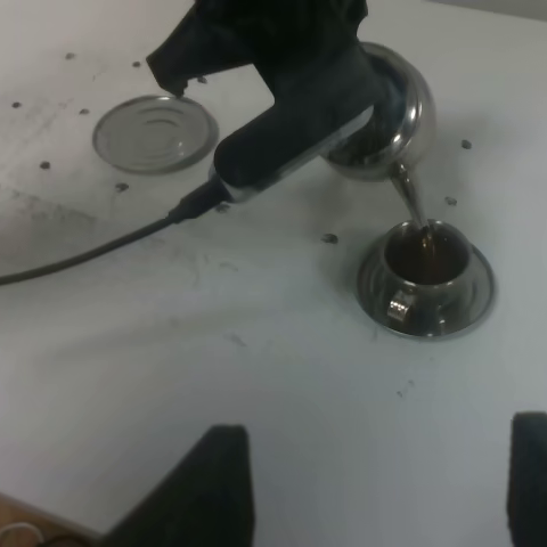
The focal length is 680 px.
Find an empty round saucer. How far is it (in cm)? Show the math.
Pixel: (154, 135)
Edges: (92, 135), (218, 135)
Apparent size = 218 - 92 = 126 px
True size ≈ 10.2 cm
Depth = focal length × true size / apparent size = 680 × 10.2 / 126 = 55.0 cm
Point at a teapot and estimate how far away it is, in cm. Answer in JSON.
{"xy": [399, 114], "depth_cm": 35.7}
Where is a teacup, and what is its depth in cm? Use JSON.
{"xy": [424, 256], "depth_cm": 44.4}
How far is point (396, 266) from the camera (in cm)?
43.4
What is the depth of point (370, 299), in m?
0.451
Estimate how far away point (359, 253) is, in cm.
48.8
